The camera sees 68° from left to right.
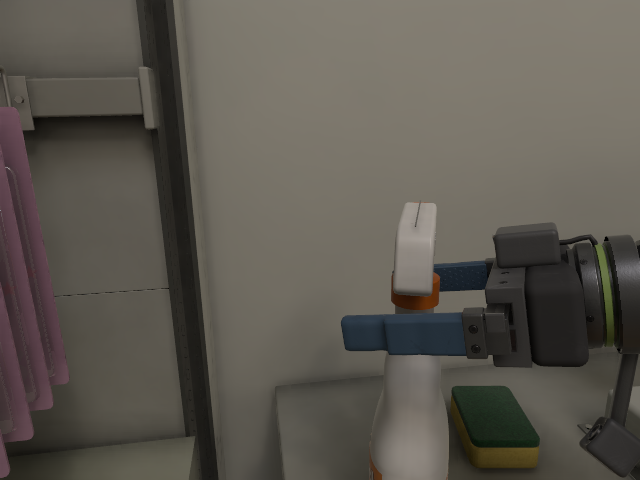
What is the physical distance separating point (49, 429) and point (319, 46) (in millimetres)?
490

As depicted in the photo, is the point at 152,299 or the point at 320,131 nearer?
the point at 152,299

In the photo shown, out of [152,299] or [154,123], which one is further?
[152,299]

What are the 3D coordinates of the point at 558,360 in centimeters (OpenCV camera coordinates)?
(12.6, 6.4, 25.4)

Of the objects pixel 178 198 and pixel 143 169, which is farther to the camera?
pixel 178 198

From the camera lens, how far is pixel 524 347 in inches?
10.23

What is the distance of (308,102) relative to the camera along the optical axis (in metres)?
0.524

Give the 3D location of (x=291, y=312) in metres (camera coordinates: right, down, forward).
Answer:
(-0.035, 0.089, 0.587)

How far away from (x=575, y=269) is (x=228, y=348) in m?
0.422

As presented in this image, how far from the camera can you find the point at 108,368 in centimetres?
48.7

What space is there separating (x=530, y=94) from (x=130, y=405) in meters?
0.564

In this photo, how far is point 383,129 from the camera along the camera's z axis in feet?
1.785

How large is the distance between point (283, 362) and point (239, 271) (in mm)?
133

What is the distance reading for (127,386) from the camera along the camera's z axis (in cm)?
49.5

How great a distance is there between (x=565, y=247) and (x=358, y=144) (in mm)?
276

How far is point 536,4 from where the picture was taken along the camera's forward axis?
53.2 centimetres

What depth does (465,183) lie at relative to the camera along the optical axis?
576 millimetres

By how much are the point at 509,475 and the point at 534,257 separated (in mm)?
276

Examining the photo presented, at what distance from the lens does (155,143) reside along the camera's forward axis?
1.419ft

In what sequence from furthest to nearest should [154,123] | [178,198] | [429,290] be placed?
1. [178,198]
2. [154,123]
3. [429,290]

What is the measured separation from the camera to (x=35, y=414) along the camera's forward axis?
489 millimetres

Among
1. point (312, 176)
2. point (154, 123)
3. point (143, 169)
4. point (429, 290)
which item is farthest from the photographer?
point (312, 176)

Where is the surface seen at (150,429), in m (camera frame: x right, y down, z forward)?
(-0.181, 0.203, 0.512)
